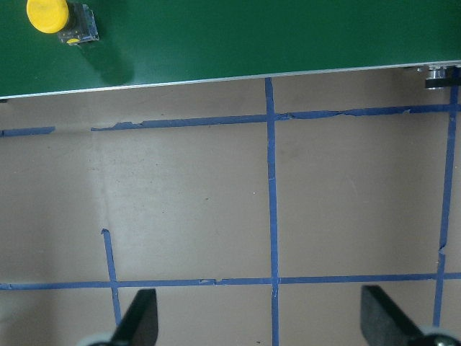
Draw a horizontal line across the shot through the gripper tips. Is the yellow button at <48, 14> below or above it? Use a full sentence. In the shot, the yellow button at <48, 14> is above the gripper tips.
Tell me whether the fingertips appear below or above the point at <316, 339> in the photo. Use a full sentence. In the photo, the fingertips are above the point at <316, 339>.
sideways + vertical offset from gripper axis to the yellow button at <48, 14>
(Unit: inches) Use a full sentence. To face the yellow button at <48, 14> head-on, the hand should translate 7.6 in to the left and 7.6 in up.
